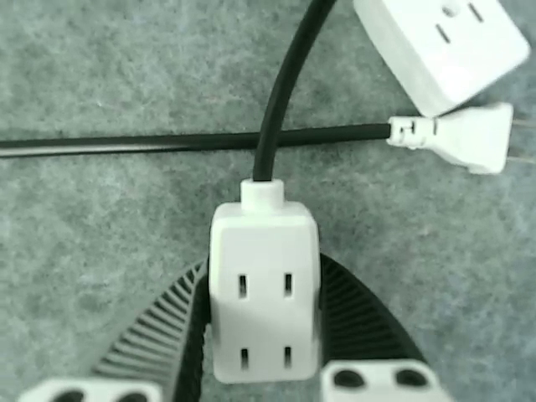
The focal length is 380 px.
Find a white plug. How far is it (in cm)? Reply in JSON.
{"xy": [265, 253], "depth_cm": 10.2}
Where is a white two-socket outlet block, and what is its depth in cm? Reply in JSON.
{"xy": [445, 48], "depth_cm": 11.0}
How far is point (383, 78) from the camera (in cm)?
13.1
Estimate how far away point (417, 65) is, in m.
0.11
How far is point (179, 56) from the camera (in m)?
0.12
